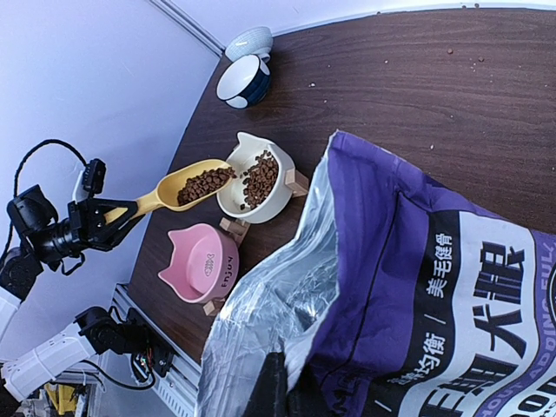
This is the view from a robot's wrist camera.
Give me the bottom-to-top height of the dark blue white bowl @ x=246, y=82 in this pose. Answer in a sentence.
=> Its top is 0.064 meters up.
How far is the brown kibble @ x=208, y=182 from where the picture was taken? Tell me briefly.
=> 0.435 meters.
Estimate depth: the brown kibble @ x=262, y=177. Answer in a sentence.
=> I'd estimate 0.439 meters.
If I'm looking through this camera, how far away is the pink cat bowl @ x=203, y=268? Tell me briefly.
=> 0.467 meters, roughly.
